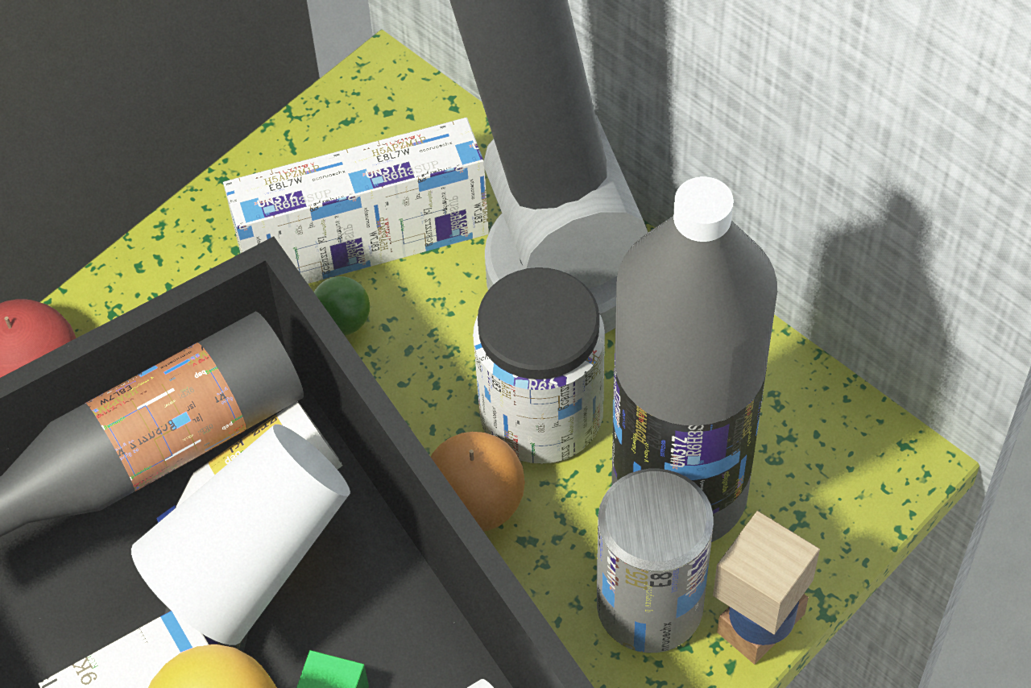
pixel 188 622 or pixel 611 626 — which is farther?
pixel 611 626

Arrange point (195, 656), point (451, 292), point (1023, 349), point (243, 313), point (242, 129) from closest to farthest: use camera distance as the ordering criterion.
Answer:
point (195, 656) < point (1023, 349) < point (243, 313) < point (451, 292) < point (242, 129)

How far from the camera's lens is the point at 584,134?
1.246 metres

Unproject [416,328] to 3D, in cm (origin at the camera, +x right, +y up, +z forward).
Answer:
(-6.7, 1.1, 139.8)

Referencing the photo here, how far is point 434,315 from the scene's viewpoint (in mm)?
1403

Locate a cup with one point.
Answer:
(241, 534)

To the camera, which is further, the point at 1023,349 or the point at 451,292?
the point at 451,292

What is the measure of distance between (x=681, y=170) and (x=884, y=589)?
0.392 m

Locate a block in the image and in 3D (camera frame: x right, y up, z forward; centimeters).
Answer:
(765,572), at (14.4, -13.1, 118.7)

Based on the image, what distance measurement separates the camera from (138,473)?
120.7 cm

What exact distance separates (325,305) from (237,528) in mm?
244

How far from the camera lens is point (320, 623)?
1280 millimetres

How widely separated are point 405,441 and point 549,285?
13.9 centimetres

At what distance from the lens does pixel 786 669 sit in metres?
1.259

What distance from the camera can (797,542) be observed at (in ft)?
3.927

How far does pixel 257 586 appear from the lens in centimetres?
117.4

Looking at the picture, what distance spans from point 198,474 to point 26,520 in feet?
0.349

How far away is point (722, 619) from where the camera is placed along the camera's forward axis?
1250 mm

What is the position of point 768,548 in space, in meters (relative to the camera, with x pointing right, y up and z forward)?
(0.146, -0.118, 1.196)
